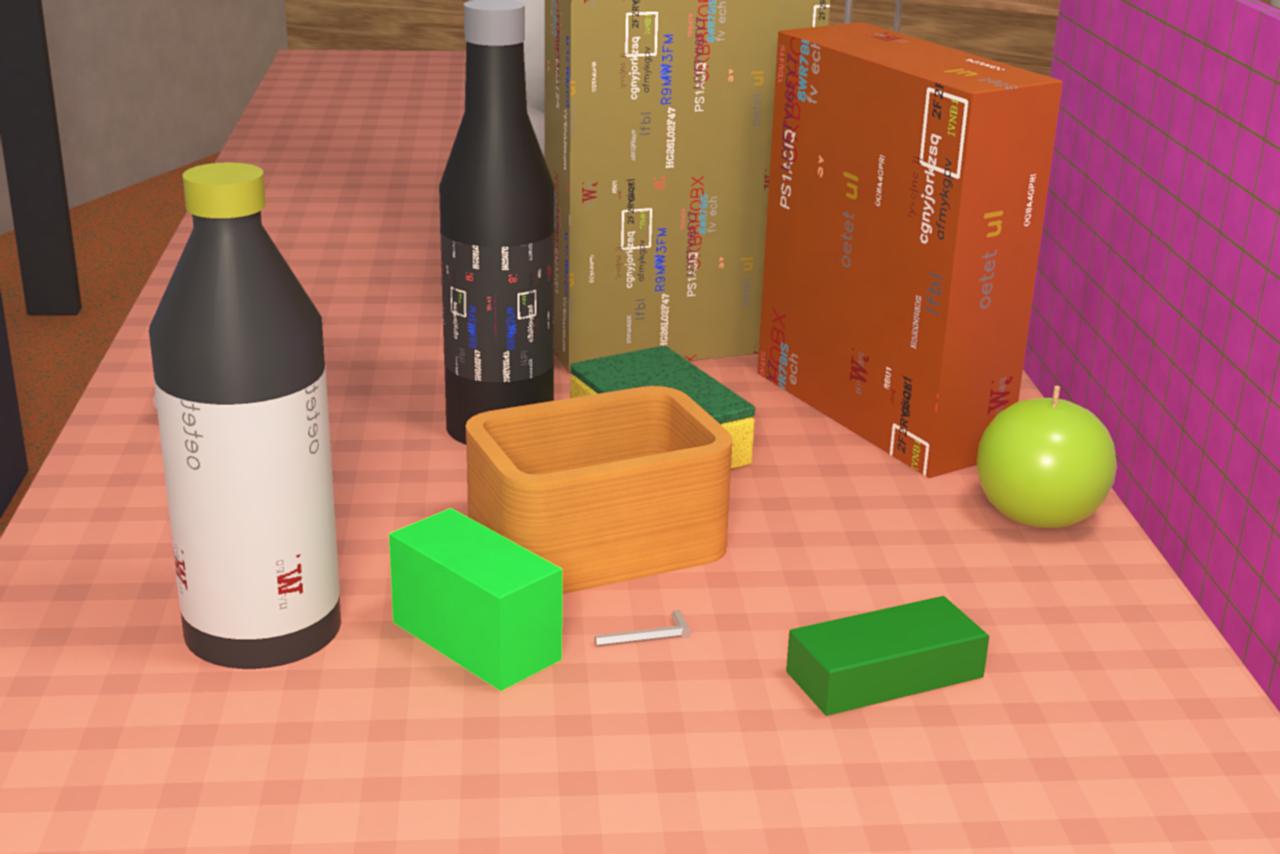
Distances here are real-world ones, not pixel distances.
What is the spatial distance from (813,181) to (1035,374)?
1088 millimetres

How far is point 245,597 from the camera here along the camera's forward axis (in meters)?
0.66

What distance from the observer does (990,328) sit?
827 mm

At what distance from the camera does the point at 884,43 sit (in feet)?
2.80

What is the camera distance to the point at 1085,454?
76.6cm

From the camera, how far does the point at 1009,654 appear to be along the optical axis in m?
0.70

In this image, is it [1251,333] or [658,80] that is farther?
[1251,333]

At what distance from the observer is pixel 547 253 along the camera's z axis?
83.5cm

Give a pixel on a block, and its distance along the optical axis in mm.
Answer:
(886, 654), 652 mm

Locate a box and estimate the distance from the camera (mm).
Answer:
[903,235], 823 mm

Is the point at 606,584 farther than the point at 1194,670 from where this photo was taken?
Yes

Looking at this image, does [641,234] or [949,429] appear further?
[641,234]

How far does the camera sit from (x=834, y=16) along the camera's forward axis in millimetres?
3597

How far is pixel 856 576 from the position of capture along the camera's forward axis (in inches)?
29.64

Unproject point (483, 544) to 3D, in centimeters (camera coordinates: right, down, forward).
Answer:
(-6.6, 5.0, 67.9)

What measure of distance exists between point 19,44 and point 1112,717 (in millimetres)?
2627

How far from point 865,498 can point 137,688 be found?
370 mm

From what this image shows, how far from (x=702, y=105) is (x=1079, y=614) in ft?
1.20

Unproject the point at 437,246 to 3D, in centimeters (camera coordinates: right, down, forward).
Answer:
(-14.7, -13.1, 116.6)
